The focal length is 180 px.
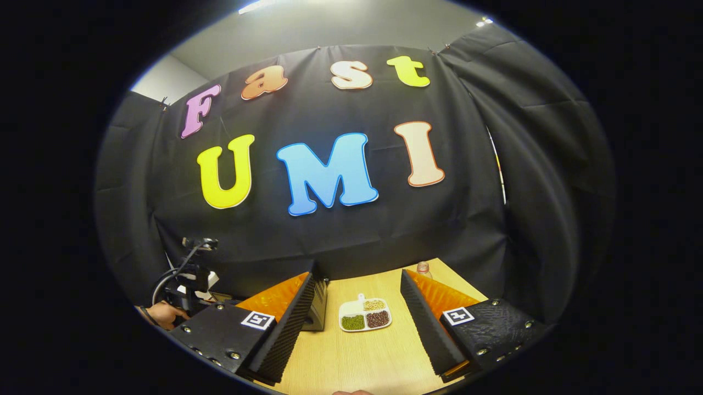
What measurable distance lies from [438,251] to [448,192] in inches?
12.08

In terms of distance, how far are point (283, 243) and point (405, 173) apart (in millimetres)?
579

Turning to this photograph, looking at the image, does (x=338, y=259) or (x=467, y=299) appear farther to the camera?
(x=338, y=259)

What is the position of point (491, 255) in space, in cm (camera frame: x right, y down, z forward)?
(74.9, 32.9, 68.6)

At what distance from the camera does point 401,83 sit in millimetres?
627

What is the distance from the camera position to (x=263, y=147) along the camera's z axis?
23.51 inches

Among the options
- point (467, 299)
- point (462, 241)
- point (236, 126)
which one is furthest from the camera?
point (462, 241)

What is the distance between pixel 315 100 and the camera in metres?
0.599

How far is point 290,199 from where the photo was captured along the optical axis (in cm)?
63.3

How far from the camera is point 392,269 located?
2.299 feet

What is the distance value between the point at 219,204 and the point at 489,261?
1.343 meters

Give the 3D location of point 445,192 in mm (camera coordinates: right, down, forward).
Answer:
(396, -46, 682)

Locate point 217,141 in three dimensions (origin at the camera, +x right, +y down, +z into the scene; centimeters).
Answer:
(-58.5, -29.4, 55.0)

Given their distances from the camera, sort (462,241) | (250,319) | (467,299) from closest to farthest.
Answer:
(250,319), (467,299), (462,241)

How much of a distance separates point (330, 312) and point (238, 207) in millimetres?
566

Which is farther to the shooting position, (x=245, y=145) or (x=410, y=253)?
(x=410, y=253)

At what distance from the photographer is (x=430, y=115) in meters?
0.649

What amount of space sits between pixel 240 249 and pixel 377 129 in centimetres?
79.4

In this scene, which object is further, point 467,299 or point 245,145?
point 245,145

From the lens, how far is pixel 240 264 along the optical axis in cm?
60.4

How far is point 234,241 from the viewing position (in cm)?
60.0

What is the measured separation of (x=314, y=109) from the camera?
60.4cm

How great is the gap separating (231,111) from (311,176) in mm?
542
